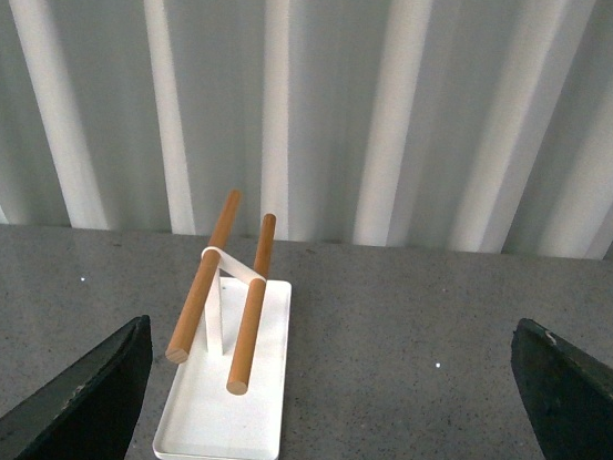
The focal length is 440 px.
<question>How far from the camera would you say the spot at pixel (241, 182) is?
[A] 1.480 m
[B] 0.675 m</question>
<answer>[B]</answer>
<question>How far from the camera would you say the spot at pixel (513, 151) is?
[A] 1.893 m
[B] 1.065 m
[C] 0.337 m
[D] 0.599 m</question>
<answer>[D]</answer>
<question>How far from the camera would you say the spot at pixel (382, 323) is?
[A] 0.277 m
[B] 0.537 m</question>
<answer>[B]</answer>
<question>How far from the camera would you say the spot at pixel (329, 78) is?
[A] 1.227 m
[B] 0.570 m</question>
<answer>[B]</answer>
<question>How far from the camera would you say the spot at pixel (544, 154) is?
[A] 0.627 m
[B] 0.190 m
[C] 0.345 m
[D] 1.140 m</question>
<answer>[A]</answer>
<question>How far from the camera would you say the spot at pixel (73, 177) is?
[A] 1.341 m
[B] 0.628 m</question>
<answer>[B]</answer>
